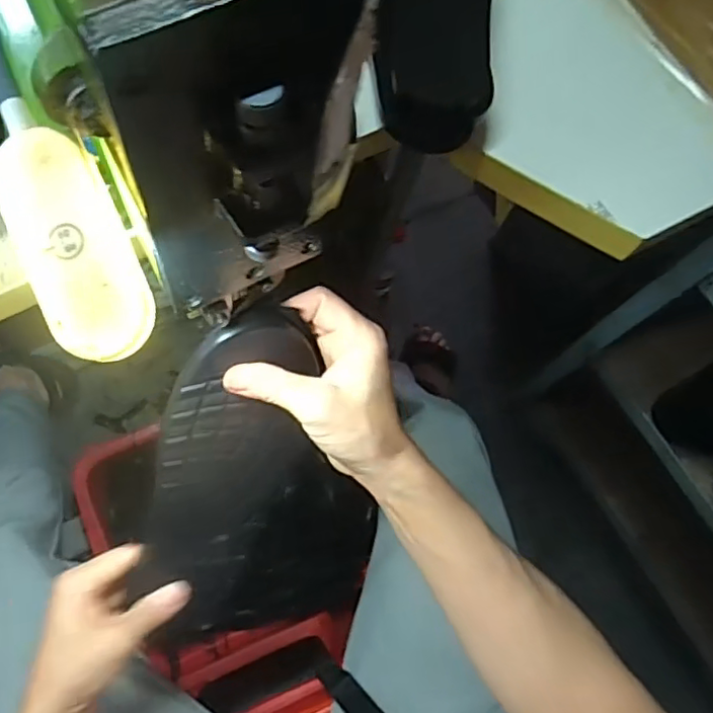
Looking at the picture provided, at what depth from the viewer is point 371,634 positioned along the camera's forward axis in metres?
0.590

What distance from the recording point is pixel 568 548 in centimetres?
110.0

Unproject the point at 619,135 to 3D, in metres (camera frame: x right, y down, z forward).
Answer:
(0.271, -0.236, 0.706)

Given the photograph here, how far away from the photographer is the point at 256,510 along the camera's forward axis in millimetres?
907

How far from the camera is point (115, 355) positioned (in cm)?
19.1

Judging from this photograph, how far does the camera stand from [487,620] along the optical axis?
38.5 centimetres

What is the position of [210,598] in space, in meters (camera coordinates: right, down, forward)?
(-0.224, 0.360, 0.896)

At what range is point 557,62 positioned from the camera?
2.371 ft

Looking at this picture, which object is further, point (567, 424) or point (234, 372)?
point (567, 424)

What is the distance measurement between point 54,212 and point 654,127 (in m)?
0.649

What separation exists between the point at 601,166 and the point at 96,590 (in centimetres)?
66.7

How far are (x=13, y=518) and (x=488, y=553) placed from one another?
0.453 metres

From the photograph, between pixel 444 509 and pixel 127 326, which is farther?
pixel 444 509

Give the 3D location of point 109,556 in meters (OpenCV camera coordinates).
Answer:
(-0.174, 0.139, 0.408)

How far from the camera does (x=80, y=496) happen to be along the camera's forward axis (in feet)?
2.827

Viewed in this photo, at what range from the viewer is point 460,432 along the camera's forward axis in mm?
685

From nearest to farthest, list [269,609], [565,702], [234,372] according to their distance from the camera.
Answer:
[234,372] → [565,702] → [269,609]

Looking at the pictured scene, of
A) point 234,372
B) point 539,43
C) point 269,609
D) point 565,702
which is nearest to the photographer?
point 234,372

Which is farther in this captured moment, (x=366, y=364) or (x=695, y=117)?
(x=695, y=117)

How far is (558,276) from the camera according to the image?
1208 millimetres

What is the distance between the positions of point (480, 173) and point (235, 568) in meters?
0.647

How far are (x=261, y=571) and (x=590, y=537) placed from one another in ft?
1.780

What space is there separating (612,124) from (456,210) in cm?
63.1
